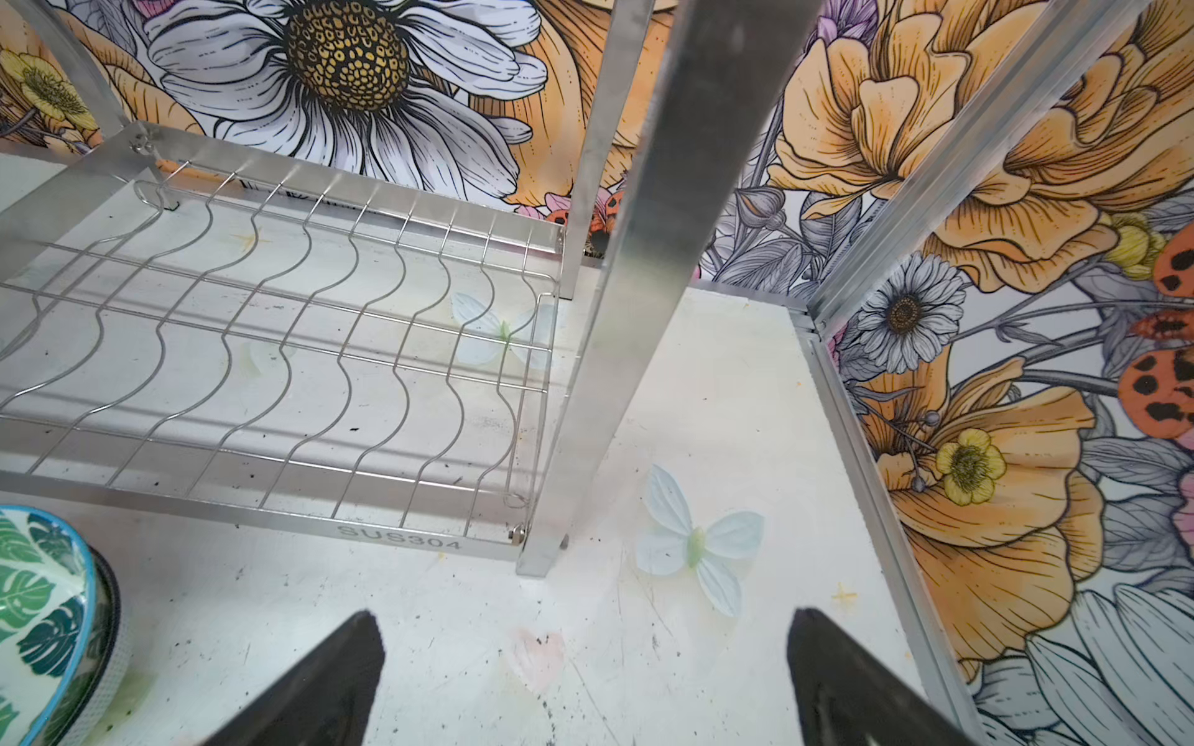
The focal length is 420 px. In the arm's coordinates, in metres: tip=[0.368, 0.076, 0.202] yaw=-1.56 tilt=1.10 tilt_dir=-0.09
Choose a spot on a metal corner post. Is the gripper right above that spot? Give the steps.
Metal corner post: pixel (735, 42)
Going straight down, the gripper lands at: (516, 684)
Error right in the picture ≈ 0.008 m
Error up in the picture ≈ 0.066 m
Picture right, in the arm's axes = (cos(yaw), sin(yaw)) = (cos(-1.56), sin(-1.56)) = (0.011, -1.000)
Picture up, in the arm's axes = (-sin(yaw), cos(yaw)) = (1.000, 0.011)
Move = error right · picture right + error up · picture up = 0.008 · (0.011, -1.000) + 0.066 · (1.000, 0.011) = (0.066, -0.007) m
Target = tip + move = (0.368, 0.076) + (0.066, -0.007) = (0.434, 0.069) m
Distance to move = √(0.066² + (-0.007)²) = 0.066 m
Lined up (within 0.02 m)? 0.066 ≥ 0.02, so no
